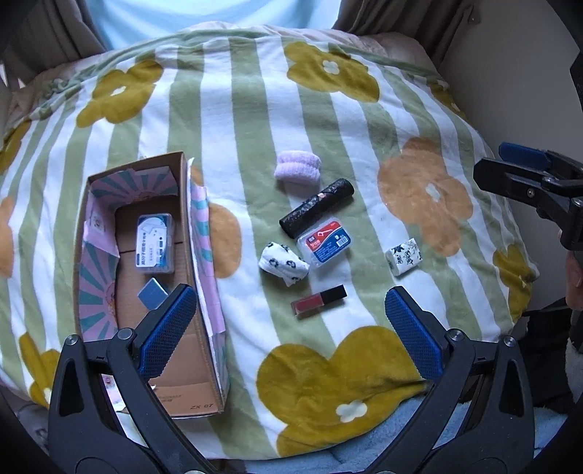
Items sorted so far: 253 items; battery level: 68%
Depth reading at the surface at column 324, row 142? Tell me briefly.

Approximately 17 inches.

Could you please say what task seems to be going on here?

Packing small items into a box

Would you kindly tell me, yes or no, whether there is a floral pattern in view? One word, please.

Yes

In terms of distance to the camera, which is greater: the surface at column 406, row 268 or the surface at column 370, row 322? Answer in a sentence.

It would be the surface at column 406, row 268.

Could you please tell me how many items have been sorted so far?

253 items

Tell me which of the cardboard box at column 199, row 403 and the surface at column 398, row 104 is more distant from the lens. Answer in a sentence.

The surface at column 398, row 104 is further.

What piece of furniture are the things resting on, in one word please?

Table

